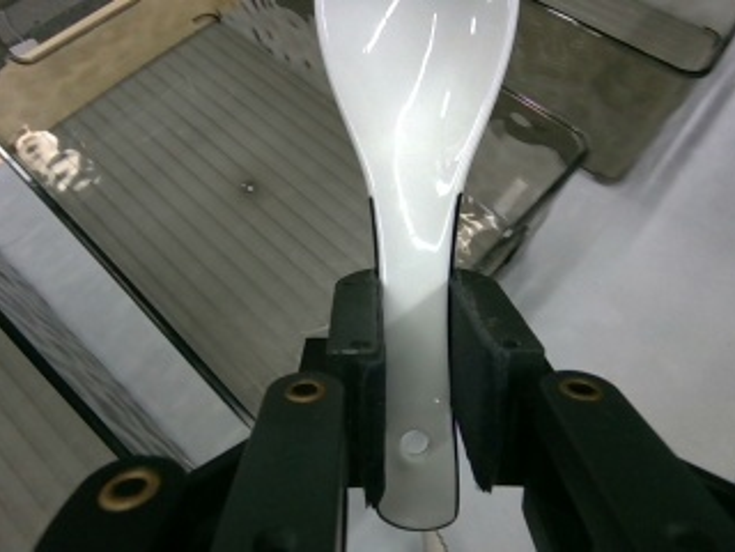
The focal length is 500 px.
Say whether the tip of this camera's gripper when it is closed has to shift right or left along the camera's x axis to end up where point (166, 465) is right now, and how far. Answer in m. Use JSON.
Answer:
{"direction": "left", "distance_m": 0.035}

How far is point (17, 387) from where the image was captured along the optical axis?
0.218m

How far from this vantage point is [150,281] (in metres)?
0.240

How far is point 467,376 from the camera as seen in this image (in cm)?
8.3

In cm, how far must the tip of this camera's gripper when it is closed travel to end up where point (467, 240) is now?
14.4

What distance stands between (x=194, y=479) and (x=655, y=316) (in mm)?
233

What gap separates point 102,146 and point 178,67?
0.225ft

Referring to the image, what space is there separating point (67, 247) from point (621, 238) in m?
0.280

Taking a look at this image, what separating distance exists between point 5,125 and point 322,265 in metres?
0.187

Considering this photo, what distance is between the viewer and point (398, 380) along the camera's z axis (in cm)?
9.1

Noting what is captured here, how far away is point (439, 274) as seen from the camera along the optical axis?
92 millimetres

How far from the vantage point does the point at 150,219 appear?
0.256 metres

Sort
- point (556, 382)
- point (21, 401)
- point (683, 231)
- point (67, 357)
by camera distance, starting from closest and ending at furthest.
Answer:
point (556, 382)
point (67, 357)
point (21, 401)
point (683, 231)

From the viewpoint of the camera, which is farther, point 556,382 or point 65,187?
point 65,187

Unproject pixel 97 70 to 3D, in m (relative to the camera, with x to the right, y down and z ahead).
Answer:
(-0.157, -0.120, 0.290)

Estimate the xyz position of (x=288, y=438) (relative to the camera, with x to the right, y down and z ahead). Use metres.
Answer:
(-0.010, 0.020, 0.060)

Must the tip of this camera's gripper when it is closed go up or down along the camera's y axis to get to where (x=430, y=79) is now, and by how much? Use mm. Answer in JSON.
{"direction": "up", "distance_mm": 43}

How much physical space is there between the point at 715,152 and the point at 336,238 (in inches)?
8.56

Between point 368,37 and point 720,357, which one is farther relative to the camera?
point 720,357

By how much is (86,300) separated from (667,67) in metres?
0.276

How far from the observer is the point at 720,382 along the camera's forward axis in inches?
8.60

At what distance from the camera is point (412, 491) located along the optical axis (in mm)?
90

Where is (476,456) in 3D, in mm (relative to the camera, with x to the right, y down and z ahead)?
(17, 28, 78)

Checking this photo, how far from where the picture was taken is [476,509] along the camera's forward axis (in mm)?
198

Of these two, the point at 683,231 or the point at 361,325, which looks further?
the point at 683,231

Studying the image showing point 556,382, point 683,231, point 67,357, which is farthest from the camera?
point 683,231

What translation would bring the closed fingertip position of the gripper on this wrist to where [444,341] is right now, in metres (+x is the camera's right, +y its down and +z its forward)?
(0.004, 0.005, -0.022)
